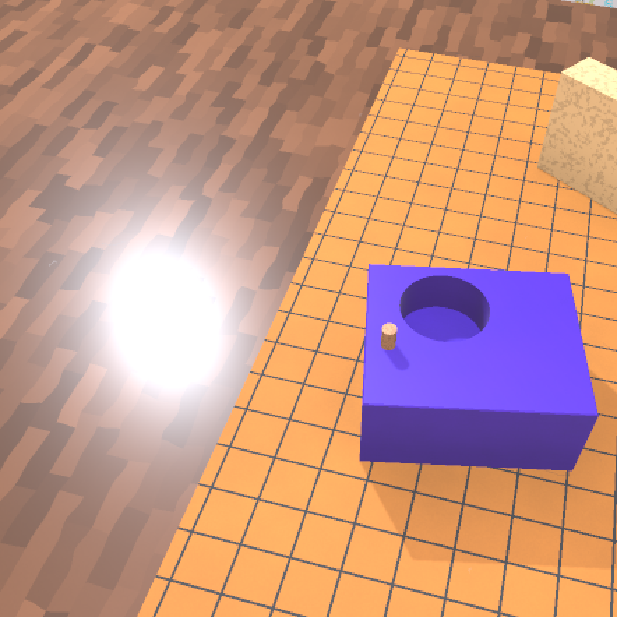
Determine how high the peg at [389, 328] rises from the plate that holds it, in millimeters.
10
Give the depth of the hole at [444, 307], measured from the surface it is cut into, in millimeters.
20
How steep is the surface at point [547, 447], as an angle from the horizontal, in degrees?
90
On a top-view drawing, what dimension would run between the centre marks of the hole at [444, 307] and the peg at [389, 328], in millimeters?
33
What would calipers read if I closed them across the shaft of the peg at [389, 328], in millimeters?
6
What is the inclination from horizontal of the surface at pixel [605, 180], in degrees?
90
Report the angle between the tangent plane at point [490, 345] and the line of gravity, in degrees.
90
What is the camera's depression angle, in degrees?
47
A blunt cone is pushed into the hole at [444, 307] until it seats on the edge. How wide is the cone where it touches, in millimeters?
39
